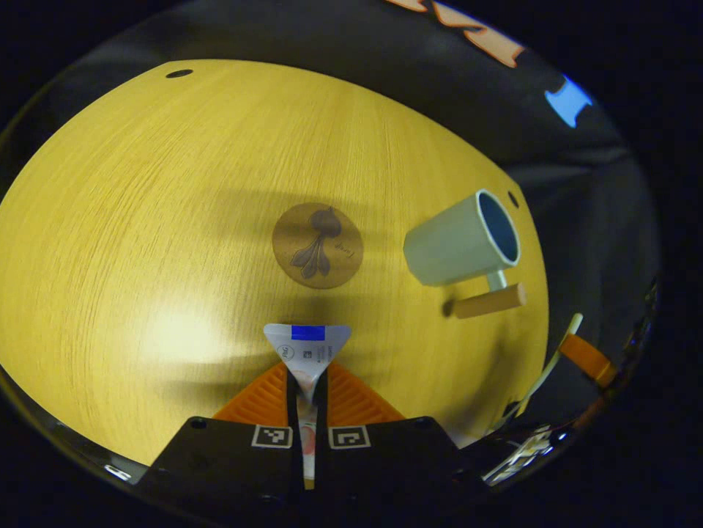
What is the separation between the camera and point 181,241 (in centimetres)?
15.3

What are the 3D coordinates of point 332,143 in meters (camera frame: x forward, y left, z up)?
(0.264, 0.017, 0.175)

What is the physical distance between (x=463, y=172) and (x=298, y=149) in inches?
13.83

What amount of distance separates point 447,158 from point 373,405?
476mm

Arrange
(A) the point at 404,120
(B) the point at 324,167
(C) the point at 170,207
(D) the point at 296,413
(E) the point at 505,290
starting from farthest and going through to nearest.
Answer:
(A) the point at 404,120 → (B) the point at 324,167 → (E) the point at 505,290 → (C) the point at 170,207 → (D) the point at 296,413

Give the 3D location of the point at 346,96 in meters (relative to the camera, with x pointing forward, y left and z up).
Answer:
(0.329, -0.009, 0.349)

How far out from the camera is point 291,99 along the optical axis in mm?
263

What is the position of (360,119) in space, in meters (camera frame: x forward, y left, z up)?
(0.315, -0.026, 0.266)

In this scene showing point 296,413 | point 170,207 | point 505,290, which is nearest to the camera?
point 296,413

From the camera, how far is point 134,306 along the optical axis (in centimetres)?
11.9

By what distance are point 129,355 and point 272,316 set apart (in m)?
0.128

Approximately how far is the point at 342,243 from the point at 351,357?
12.0 cm

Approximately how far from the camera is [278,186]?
0.210 meters

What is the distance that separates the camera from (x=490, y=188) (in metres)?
0.459

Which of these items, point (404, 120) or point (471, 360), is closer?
point (471, 360)

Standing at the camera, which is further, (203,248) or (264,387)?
(203,248)

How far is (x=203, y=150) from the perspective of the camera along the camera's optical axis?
0.593 feet

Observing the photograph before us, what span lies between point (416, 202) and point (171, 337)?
1.044 ft

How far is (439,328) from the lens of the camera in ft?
0.825

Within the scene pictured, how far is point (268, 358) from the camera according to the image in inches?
6.25

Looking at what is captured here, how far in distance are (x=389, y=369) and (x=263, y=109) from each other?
1.257ft

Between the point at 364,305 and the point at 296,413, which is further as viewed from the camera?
the point at 364,305

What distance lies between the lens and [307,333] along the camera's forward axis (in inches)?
4.90
